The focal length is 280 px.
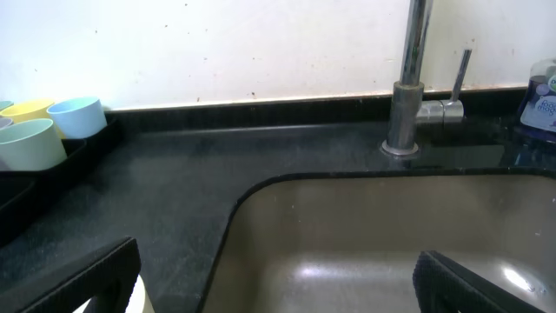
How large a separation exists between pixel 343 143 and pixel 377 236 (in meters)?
0.143

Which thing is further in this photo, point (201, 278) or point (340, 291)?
point (340, 291)

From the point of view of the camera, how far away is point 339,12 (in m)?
0.413

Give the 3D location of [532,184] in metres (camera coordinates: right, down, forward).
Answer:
(0.272, 0.026, 0.301)

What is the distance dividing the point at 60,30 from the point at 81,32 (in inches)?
1.37

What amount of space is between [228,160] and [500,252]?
34.4cm

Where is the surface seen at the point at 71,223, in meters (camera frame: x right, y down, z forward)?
(-0.243, 0.075, 0.331)

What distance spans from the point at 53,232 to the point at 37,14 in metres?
0.363

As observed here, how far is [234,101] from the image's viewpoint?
49.2cm

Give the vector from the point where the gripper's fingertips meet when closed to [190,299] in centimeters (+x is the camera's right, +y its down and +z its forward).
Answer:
(-7.1, 8.3, 13.0)

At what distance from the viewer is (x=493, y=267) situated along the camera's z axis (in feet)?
1.007

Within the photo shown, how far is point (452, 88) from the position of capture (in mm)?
454

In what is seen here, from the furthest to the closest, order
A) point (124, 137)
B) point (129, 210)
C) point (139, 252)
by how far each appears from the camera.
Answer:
1. point (124, 137)
2. point (129, 210)
3. point (139, 252)

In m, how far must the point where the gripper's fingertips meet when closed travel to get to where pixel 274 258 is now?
0.252

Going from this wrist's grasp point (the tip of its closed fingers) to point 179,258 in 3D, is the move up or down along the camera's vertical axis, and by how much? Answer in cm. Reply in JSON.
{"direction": "down", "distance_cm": 6.4}

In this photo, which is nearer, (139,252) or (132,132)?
(139,252)

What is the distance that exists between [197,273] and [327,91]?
344mm

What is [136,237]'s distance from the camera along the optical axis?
296 millimetres

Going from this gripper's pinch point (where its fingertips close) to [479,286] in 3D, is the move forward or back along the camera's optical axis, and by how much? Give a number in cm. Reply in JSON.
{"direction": "back", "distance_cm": 2.7}

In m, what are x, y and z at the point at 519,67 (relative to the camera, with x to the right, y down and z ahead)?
(0.368, -0.142, 0.429)

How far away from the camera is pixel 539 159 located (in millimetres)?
338

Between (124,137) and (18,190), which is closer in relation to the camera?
(18,190)

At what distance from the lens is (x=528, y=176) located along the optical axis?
0.985 feet

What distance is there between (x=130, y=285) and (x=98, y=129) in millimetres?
444

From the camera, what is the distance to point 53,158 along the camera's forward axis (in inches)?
14.98

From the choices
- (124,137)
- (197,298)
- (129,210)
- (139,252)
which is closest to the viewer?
(197,298)

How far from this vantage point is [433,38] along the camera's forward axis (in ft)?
1.386
